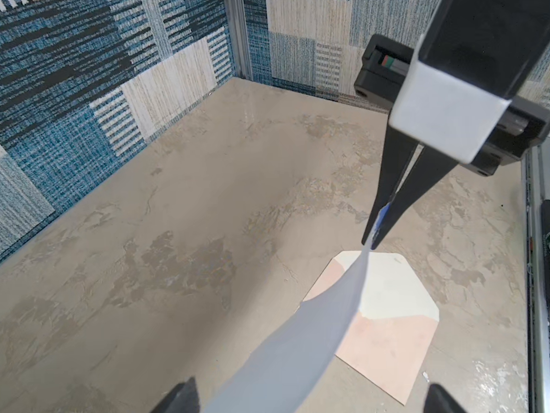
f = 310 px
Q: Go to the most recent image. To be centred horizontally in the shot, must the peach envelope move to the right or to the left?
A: left
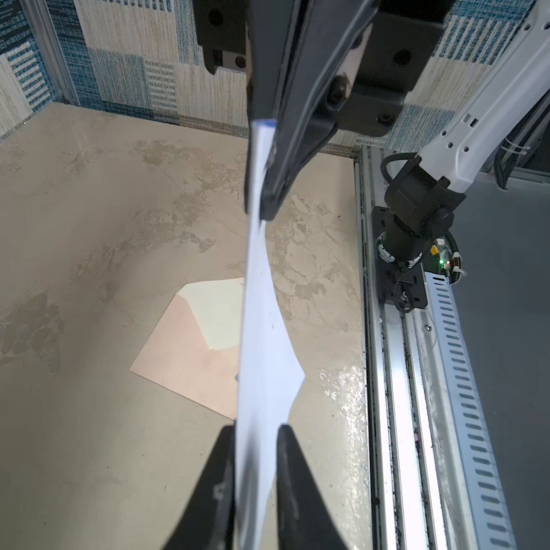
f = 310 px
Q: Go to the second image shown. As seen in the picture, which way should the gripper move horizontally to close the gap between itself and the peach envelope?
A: left
